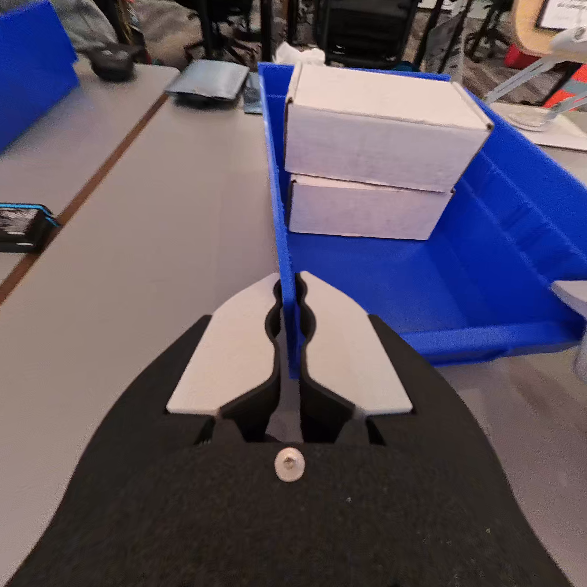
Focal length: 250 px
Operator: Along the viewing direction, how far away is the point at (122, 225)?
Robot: 25.6 cm
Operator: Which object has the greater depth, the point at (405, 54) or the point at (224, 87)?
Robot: the point at (405, 54)
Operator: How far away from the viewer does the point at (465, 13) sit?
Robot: 135.9 cm
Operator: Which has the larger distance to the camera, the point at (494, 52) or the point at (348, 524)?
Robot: the point at (494, 52)
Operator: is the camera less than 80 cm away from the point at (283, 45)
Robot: yes
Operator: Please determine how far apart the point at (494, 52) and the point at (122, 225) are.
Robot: 540.5 cm
